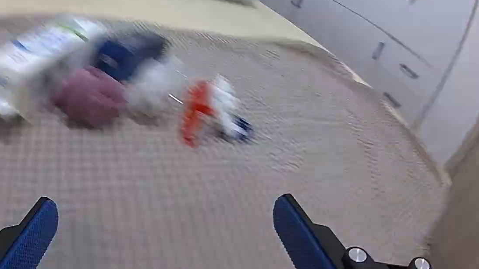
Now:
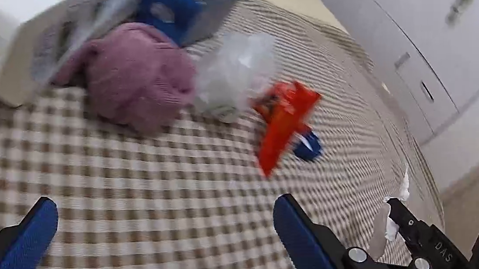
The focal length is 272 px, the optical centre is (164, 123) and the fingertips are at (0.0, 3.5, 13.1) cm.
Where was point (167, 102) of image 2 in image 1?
[106, 106]
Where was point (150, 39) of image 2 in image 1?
[94, 76]
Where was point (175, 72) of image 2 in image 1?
[112, 93]
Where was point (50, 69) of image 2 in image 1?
[39, 97]
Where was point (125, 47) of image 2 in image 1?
[80, 82]
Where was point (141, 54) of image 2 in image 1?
[88, 84]
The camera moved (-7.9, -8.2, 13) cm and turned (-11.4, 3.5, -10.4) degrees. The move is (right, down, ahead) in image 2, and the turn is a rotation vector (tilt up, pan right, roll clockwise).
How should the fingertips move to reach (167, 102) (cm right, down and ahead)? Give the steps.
Match in image 1: (106, 106)
Lens distortion: small
With the camera's turn undone = (106, 106) rotated by (11.4, -3.5, 10.4) degrees = (95, 37)
Parallax in x = 95 − 167 = -72 px
Pixels from centre = 95 − 164 = -69 px
Depth = (focal length × move right − pixels from centre × move ahead) ÷ parallax = (272 × (-7.9) − (-69) × 13) ÷ (-72) = (-2148.8 − (-897)) ÷ (-72) = -1251.8 ÷ (-72) = 17.4 cm
Right of the camera = (x − centre x) × depth ÷ focal length = (167 − 164) × 17.4 ÷ 272 = 0.2 cm
Down from the camera = (y − centre y) × depth ÷ focal length = (102 − 123) × 17.4 ÷ 272 = -1.3 cm
Offset = (right, down, depth) − fingertips = (0.2, -1.3, 17.4) − (0.0, 3.5, 13.1) = (0.2, -4.8, 4.3) cm
Would the fingertips close on that exact spot? no
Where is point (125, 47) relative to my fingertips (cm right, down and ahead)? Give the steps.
Match in image 1: (80, 82)
Lens distortion: too large to triangulate
Depth by eye ≈ 15.4 cm
Right of the camera = (x − centre x) × depth ÷ focal length = (125 − 164) × 15.4 ÷ 272 = -2.2 cm
Down from the camera = (y − centre y) × depth ÷ focal length = (47 − 123) × 15.4 ÷ 272 = -4.3 cm
Offset = (right, down, depth) − fingertips = (-2.2, -4.3, 15.4) − (0.0, 3.5, 13.1) = (-2.2, -7.8, 2.3) cm
Would the fingertips close on that exact spot? no
